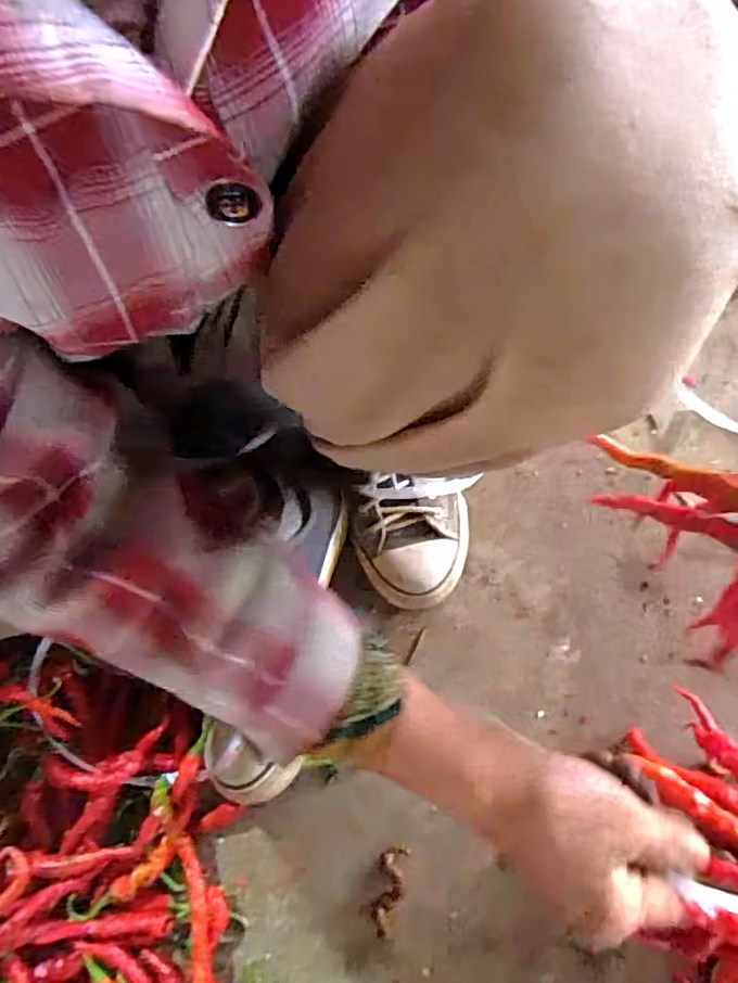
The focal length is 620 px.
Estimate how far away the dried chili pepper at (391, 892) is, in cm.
42.0
